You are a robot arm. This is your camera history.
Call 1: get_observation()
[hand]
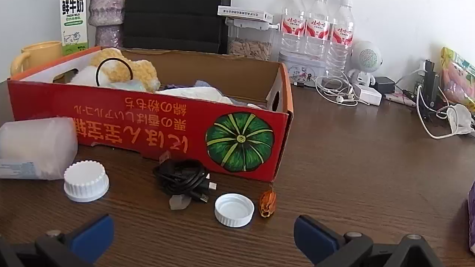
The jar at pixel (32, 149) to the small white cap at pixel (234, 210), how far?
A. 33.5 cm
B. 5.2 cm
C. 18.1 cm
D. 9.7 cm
C
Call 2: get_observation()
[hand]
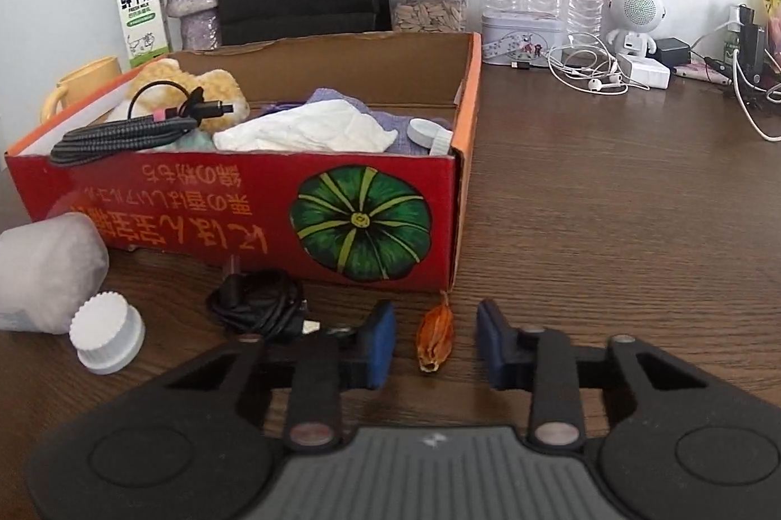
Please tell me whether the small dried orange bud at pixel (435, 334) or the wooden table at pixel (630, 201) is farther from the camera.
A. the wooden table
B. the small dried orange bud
A
